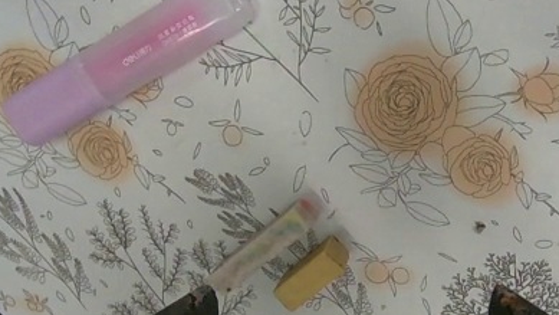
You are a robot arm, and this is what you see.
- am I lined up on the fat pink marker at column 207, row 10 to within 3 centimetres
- No
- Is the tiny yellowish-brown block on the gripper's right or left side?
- Hmm, left.
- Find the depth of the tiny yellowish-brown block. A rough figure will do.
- Depth: 24 centimetres.
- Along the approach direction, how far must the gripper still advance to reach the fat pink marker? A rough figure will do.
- I'd say 12 centimetres.
